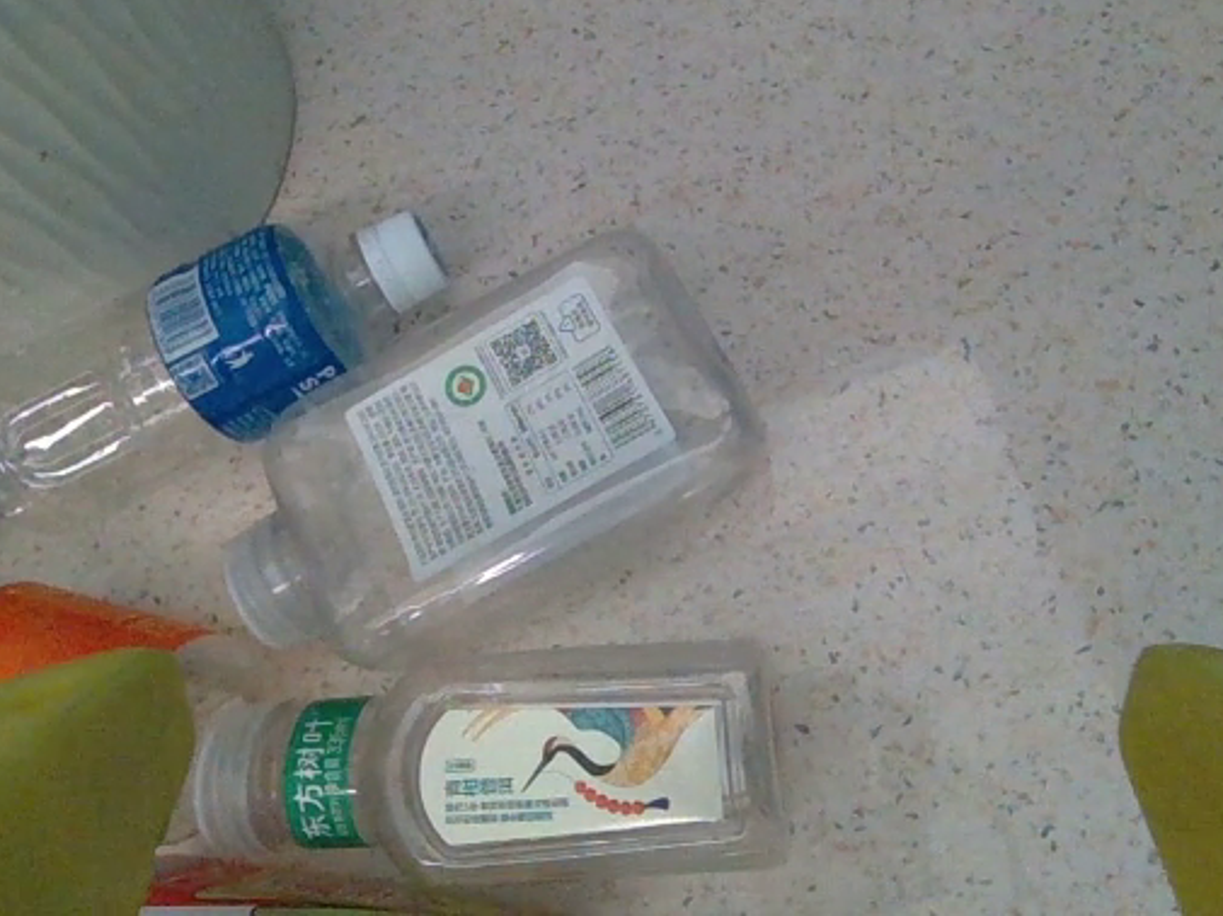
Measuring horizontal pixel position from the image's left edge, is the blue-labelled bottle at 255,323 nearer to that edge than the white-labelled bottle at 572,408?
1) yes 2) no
1

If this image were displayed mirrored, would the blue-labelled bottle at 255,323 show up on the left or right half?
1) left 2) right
2

